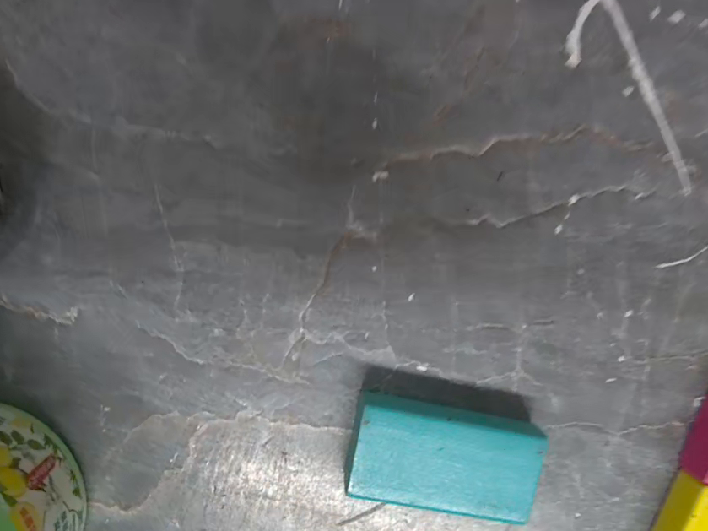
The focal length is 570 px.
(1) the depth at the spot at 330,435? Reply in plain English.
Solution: Somewhere near 0.184 m.
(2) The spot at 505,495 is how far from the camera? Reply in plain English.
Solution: I'd say 0.173 m.
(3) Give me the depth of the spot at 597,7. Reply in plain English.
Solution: The depth is 0.179 m.
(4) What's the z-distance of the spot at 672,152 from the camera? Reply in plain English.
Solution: It's roughly 0.184 m from the lens.
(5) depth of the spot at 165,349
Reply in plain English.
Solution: Maybe 0.179 m.
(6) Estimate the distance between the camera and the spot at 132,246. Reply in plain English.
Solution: Estimated at 0.176 m.
